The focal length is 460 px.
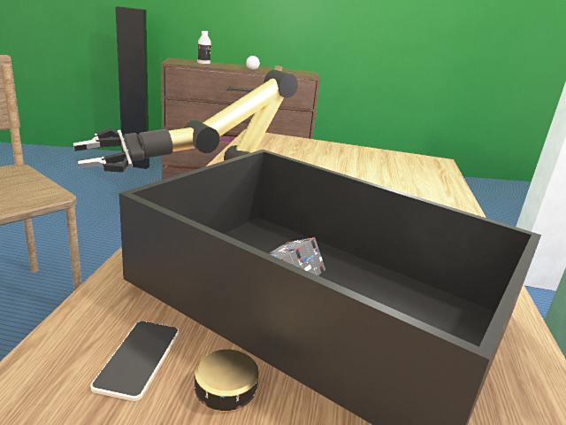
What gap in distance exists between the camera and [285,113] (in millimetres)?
2343

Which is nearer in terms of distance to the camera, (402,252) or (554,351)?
(554,351)

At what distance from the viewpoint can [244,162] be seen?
101.7 centimetres

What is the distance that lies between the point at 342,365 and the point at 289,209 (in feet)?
1.693

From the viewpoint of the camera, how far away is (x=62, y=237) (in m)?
2.179

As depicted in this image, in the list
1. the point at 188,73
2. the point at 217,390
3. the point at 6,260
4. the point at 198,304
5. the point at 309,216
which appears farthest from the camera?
the point at 188,73

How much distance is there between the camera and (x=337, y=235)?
3.335ft

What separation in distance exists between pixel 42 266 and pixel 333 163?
130.0cm

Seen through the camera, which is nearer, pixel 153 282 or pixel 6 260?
pixel 153 282

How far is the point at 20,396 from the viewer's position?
589 mm

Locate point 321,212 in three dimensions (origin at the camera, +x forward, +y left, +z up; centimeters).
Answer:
(102.3, -8.5, 0.1)

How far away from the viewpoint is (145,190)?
2.635ft

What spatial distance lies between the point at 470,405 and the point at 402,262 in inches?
17.62

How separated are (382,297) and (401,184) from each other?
0.670m

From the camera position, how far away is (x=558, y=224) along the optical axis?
205.6 cm

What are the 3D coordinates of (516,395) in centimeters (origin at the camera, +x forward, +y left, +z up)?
(67.7, -34.1, -26.7)

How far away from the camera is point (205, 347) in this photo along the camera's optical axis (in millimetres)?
703
